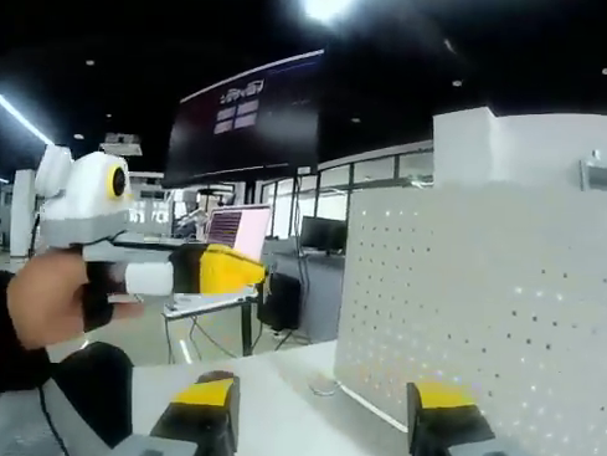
Q: Which sits closer to the camera, pixel <310, 241> or the white tabletop located at <303, 442>, in this frame?
A: The white tabletop located at <303, 442>.
Q: Range to pixel <333, 329>?
A: 8 ft.
Q: Please report the distance between the lens and pixel <351, 104>.
A: 10 ft.
Q: Depth of pixel <404, 257> from the viewer?
A: 1 ft.
Q: What depth would a depth sensor at the camera report for pixel <366, 65>?
A: 7 ft.
Q: depth check: pixel <225, 290> beyond pixel <337, 235>? True or false?
A: False.
